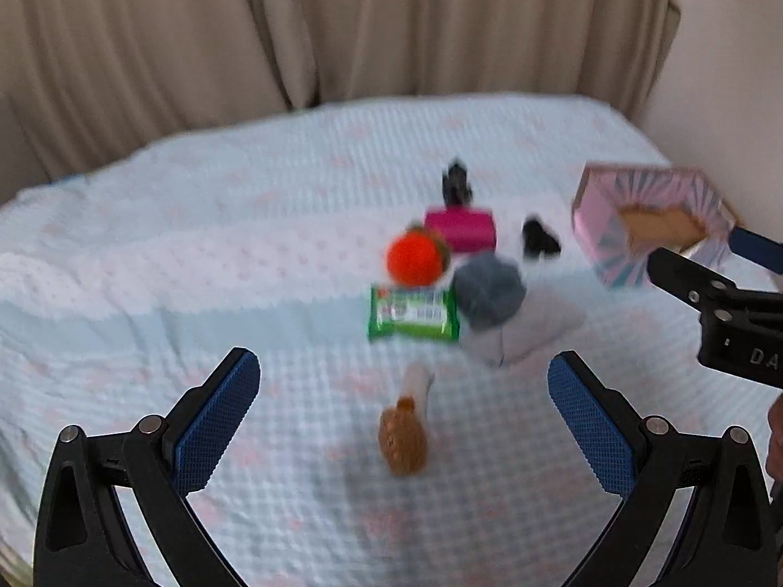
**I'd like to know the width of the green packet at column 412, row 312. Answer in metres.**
0.062 m.

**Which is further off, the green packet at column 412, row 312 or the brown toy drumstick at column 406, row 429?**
The green packet.

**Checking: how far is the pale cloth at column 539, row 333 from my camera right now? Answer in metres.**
0.448 m.

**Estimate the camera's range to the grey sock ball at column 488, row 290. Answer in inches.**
15.9 in.

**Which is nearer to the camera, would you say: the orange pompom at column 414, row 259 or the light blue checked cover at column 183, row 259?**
The orange pompom.

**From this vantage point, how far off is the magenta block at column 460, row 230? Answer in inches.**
20.0 in.

